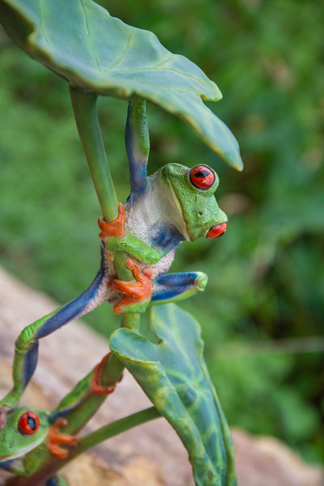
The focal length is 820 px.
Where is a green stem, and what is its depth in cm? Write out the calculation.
Position in the image: (94, 151)
Endpoints: (76, 89), (112, 219)
Size in the image = √((112 − 76)² + (219 − 89)²) = 135 px
Real size ≈ 7.6 cm
Depth = focal length × real size ÷ size in the image = 820 × 7.6 ÷ 135 = 46.2 cm
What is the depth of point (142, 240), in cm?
51.1
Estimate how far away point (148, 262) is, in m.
0.51
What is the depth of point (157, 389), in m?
0.50
